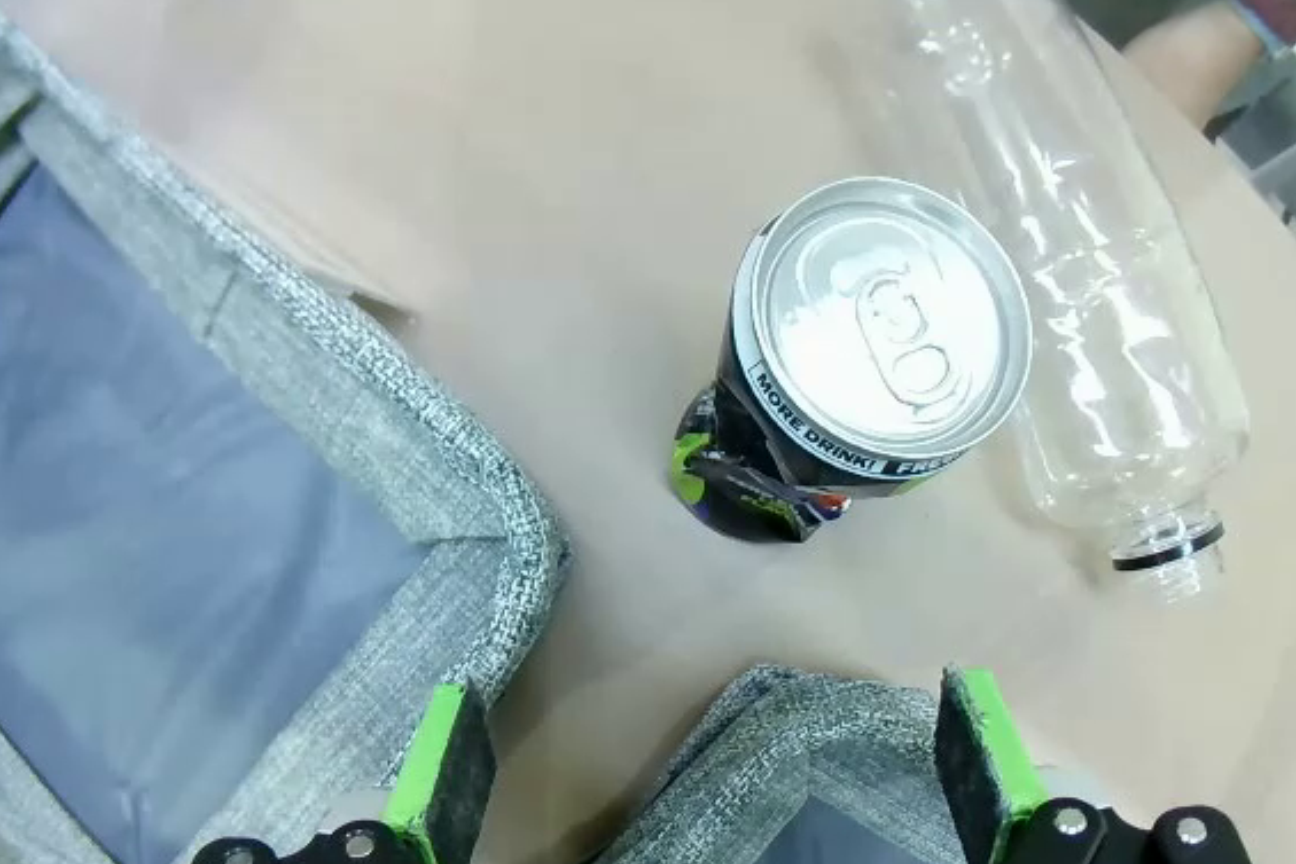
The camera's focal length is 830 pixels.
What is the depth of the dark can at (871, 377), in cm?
14.9
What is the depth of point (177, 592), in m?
0.227
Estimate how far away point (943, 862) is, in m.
0.247
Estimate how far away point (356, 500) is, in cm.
23.9
